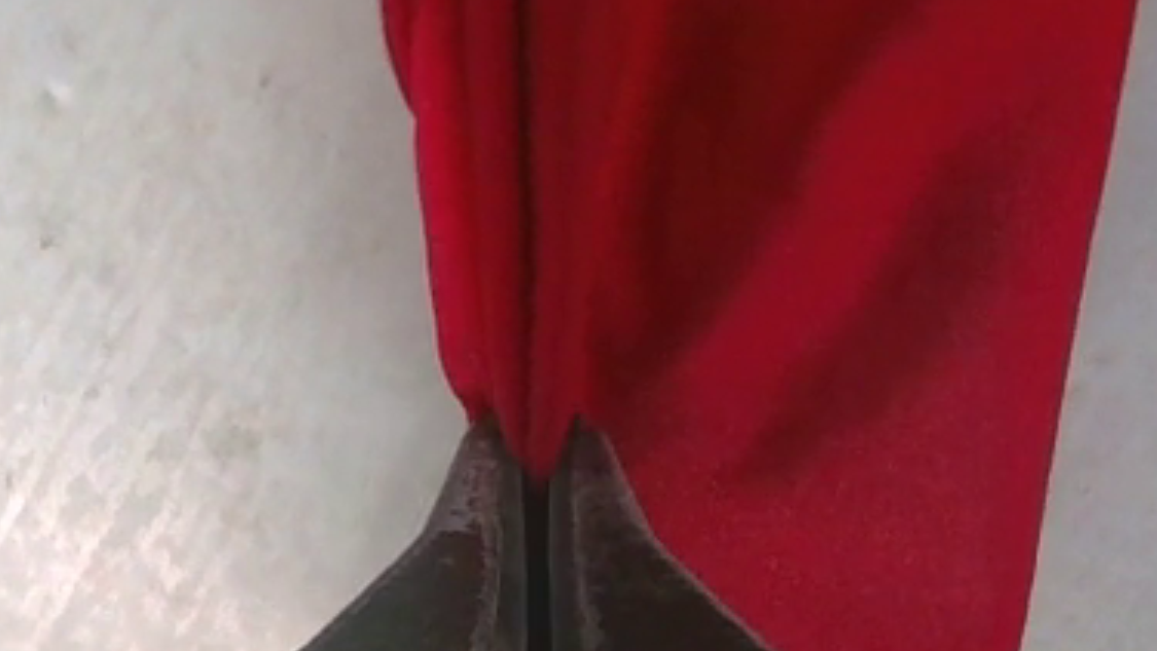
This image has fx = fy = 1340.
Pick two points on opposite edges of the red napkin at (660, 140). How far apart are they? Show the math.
Actual span: about 7.9 cm
Endpoints: (418, 132), (1103, 157)
Span in the image = sqrt((1103 - 418)^2 + (157 - 132)^2) = 685 px
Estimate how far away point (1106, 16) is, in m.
0.15
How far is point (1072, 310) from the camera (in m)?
0.16
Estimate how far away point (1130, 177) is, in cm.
15.7
